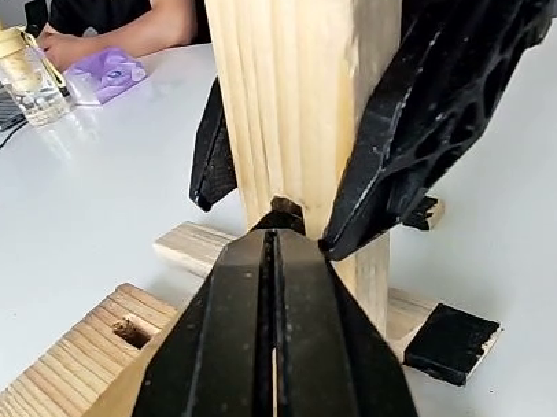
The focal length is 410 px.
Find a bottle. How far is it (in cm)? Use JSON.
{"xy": [17, 63], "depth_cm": 70.7}
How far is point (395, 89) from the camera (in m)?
0.100
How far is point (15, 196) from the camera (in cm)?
52.4
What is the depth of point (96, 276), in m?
0.343
